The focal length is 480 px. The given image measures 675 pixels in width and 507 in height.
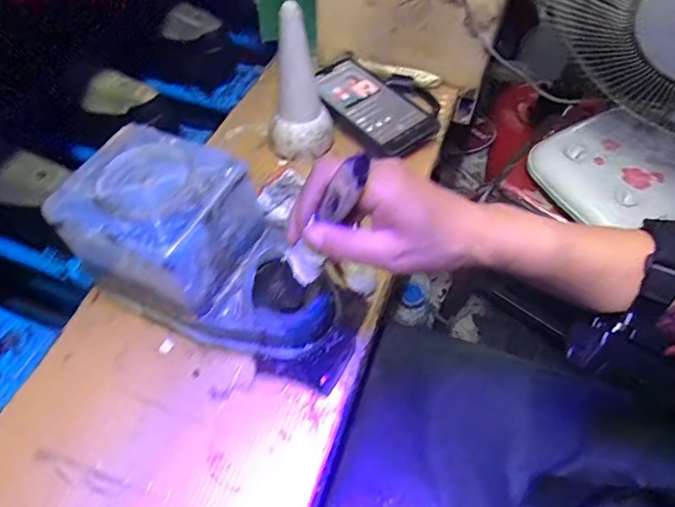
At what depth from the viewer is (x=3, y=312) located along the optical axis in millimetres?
442

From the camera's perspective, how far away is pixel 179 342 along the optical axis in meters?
0.386

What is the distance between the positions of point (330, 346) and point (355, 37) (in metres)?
0.386

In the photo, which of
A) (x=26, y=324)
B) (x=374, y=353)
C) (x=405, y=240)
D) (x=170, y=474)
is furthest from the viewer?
(x=374, y=353)

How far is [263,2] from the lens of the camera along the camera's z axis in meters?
0.583

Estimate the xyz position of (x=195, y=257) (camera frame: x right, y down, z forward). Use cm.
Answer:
(-9.5, 0.3, 32.3)

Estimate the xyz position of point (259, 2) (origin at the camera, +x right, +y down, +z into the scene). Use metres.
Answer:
(-0.095, -0.304, 0.588)

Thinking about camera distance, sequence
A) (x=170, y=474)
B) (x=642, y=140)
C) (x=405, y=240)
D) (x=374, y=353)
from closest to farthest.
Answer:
1. (x=405, y=240)
2. (x=170, y=474)
3. (x=374, y=353)
4. (x=642, y=140)

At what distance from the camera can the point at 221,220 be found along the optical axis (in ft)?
1.120

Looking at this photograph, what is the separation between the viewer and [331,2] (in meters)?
0.550

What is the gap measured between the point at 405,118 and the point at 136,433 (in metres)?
0.382

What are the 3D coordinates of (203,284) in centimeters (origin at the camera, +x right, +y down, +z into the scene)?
(-9.4, 2.2, 34.2)

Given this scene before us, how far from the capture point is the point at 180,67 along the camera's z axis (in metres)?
0.766

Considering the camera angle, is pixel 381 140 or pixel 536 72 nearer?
pixel 381 140

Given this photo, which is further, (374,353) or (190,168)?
(374,353)

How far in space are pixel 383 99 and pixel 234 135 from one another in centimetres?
16.7

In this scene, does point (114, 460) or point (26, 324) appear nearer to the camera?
point (114, 460)

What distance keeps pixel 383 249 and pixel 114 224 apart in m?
0.174

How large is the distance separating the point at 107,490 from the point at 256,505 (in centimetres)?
10.3

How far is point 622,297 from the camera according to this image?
1.031 feet

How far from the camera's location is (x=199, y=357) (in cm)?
38.0

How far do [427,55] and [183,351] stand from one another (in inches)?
16.54

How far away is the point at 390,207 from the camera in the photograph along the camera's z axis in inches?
11.14
